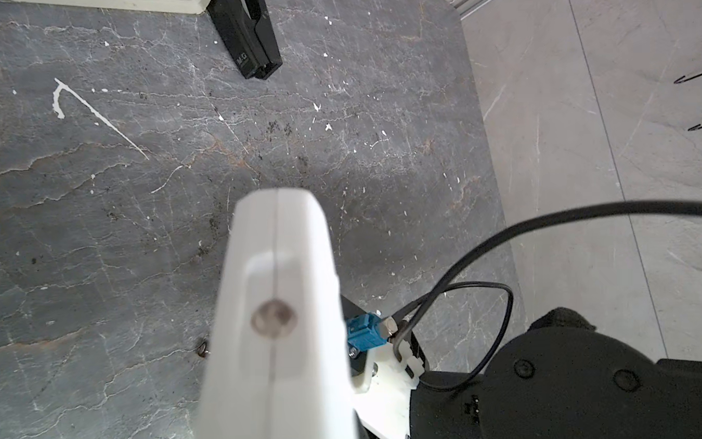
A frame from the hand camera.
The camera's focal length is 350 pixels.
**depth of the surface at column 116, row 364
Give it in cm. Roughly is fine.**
19 centimetres

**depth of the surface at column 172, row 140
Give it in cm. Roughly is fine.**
25 centimetres

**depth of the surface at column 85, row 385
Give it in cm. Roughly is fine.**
18 centimetres

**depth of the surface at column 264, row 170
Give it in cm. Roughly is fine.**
32 centimetres

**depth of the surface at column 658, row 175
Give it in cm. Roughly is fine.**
68 centimetres

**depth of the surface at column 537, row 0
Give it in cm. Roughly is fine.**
80 centimetres

